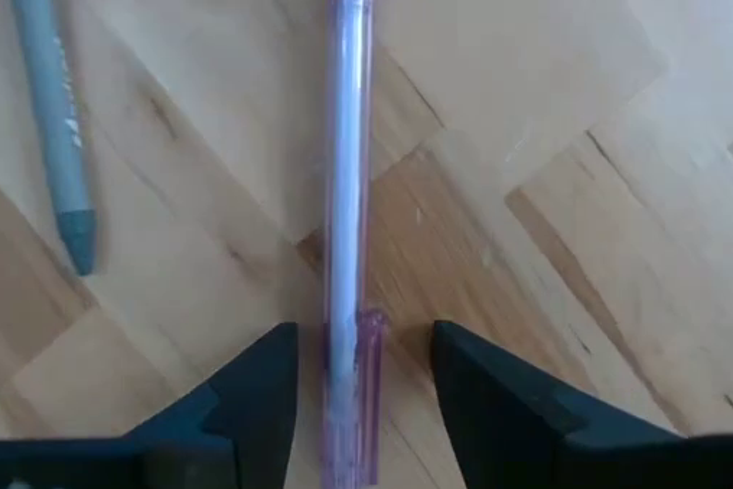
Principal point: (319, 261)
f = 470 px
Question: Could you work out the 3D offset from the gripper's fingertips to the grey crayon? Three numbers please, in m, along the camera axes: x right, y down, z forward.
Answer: (-0.070, -0.047, -0.007)

